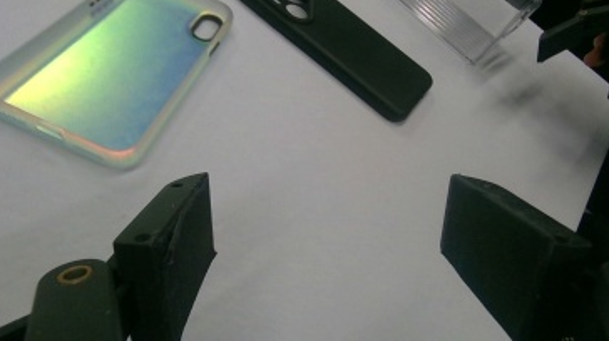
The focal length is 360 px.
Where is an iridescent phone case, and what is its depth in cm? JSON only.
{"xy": [91, 87], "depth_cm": 18.6}
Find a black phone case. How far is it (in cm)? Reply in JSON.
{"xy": [342, 42], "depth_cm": 27.5}
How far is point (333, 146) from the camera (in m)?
0.23
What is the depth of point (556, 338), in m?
0.07
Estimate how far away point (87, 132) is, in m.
0.17
